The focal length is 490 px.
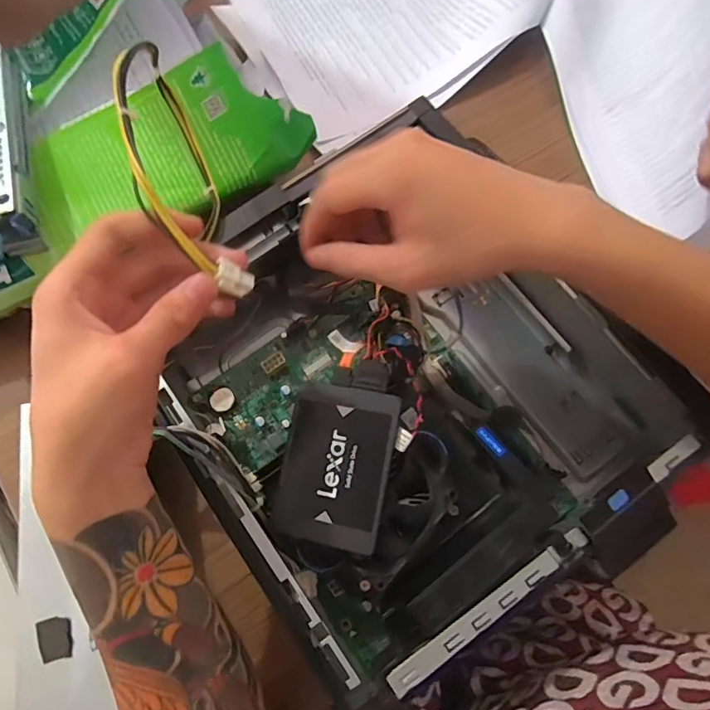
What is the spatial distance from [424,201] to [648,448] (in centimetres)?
28.3

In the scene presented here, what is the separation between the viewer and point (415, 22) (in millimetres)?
536

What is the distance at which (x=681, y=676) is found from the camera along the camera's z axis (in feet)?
0.989

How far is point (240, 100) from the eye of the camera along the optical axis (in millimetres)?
400

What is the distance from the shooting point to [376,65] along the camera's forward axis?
0.517 metres

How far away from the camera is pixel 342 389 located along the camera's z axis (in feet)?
1.060

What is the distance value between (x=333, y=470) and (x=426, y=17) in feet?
1.593

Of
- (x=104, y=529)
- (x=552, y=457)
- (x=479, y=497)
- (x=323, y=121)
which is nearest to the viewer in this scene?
(x=104, y=529)

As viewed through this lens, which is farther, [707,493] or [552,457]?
[707,493]

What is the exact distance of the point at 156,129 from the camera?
15.67 inches

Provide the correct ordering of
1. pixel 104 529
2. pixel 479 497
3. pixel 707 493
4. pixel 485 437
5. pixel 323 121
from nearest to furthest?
pixel 104 529 < pixel 485 437 < pixel 479 497 < pixel 323 121 < pixel 707 493

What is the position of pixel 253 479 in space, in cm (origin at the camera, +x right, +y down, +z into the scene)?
(-7.6, 9.2, 35.4)

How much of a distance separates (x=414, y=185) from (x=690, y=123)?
35.8 cm

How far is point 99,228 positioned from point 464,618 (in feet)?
0.931

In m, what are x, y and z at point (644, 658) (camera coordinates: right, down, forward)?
(0.190, 0.202, 0.331)

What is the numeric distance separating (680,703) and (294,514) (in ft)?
0.784

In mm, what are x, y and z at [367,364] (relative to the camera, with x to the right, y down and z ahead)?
(8, 7, 326)

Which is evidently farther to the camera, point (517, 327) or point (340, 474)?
point (517, 327)

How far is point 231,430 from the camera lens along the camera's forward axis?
0.384m

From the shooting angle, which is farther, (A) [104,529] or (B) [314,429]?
(B) [314,429]

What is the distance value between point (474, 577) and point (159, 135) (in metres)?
0.399

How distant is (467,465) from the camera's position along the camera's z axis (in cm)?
35.4

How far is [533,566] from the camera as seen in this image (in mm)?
290
